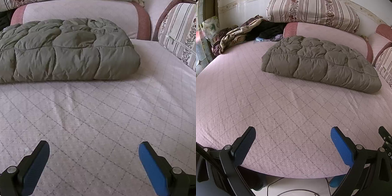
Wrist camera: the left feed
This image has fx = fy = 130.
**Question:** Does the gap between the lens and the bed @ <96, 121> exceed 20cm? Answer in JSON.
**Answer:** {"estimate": true}

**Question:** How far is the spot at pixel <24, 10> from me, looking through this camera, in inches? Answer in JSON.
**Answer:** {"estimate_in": 21.2}

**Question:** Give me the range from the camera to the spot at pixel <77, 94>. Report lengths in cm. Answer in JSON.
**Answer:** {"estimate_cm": 29.3}

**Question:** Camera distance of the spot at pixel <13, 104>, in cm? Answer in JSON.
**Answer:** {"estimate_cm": 24.9}

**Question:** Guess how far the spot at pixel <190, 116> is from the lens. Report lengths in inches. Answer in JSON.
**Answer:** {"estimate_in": 10.4}

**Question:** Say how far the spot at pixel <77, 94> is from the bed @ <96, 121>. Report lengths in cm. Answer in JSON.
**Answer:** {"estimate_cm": 8.5}

